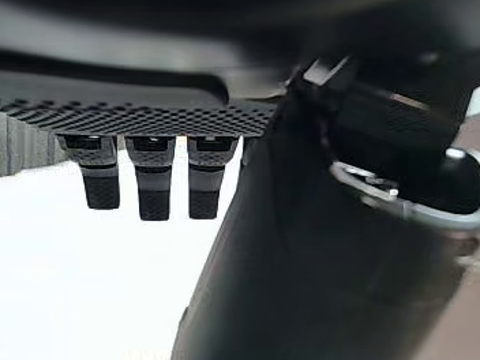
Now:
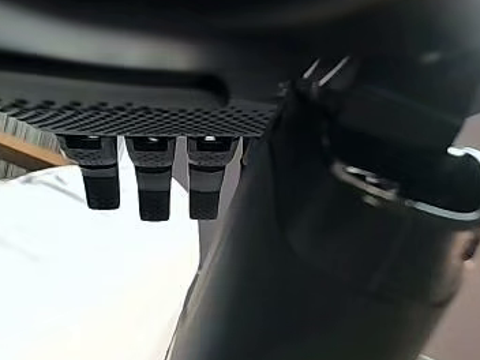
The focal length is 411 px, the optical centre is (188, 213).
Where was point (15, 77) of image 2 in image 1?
on the gripper
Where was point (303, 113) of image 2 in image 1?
on the gripper
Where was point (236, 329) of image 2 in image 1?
on the gripper
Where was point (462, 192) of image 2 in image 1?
on the gripper
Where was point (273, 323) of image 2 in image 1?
on the gripper
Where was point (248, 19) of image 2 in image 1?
on the gripper
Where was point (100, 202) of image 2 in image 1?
on the gripper
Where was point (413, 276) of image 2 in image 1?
on the gripper
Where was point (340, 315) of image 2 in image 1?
on the gripper
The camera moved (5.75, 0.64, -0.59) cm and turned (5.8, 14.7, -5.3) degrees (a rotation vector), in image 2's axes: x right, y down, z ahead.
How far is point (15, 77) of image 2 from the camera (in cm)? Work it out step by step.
Match in image 1: it moves with the camera, so can't triangulate
Depth by eye ≈ 5.8 cm
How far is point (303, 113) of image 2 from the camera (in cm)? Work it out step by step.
Match in image 1: it moves with the camera, so can't triangulate
Depth by eye ≈ 5.8 cm
